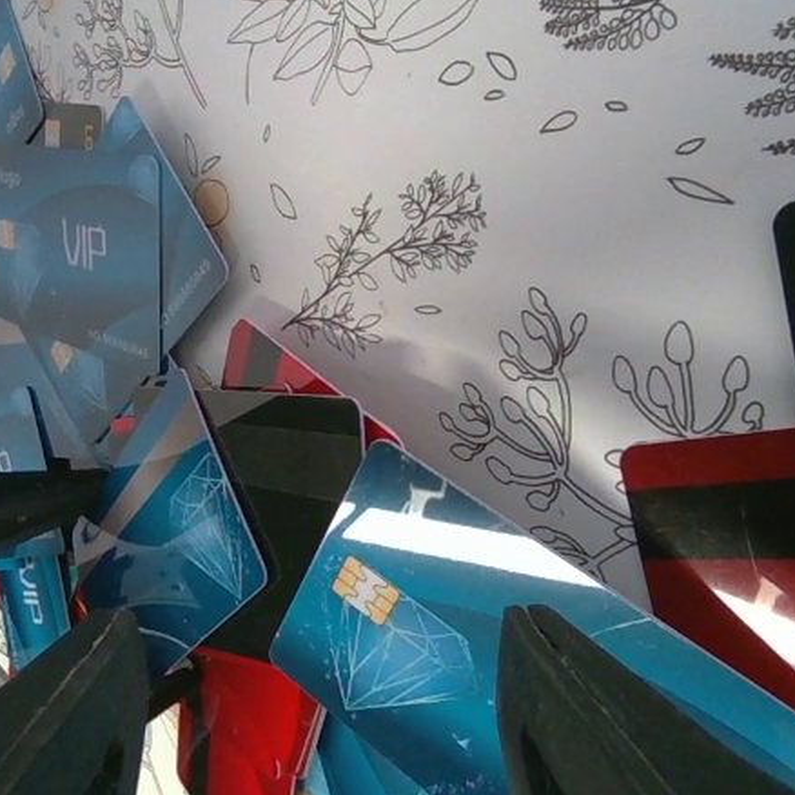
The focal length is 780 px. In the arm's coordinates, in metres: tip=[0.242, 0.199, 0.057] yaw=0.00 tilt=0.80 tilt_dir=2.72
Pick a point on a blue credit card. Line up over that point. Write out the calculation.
Blue credit card: pixel (427, 563)
Spot straight below the gripper: (509, 555)
Gap right in the image ≈ -0.014 m
Gap up in the image ≈ -0.004 m
Image right, in the arm's axes = (cos(yaw), sin(yaw)) = (cos(0.00), sin(0.00)) = (1.000, 0.000)
Image up, in the arm's axes = (-sin(yaw), cos(yaw)) = (0.000, 1.000)
Move = gap right × image right + gap up × image up = -0.014 × (1.000, 0.000) + (-0.004) × (0.000, 1.000) = (-0.014, -0.004) m
New position = tip + move = (0.242, 0.199) + (-0.014, -0.004) = (0.228, 0.195) m
Length of the move = √((-0.014)² + (-0.004)²) = 0.015 m
Already lined up (within 0.02 m)? 0.015 < 0.02, so yes
